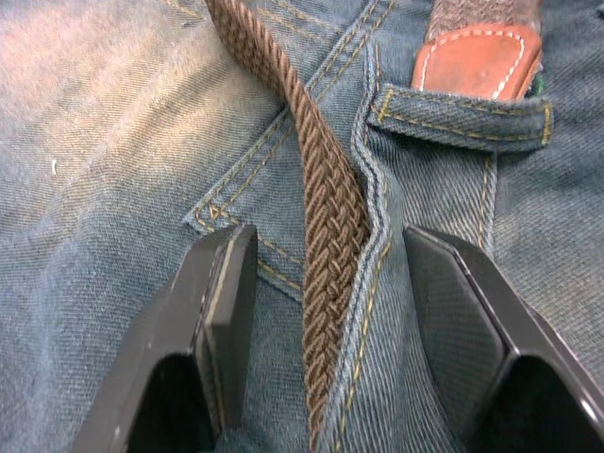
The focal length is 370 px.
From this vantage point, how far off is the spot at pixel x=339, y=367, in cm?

7.1

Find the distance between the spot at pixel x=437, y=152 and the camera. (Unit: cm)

10.9

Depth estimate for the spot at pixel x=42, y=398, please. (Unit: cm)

8.4

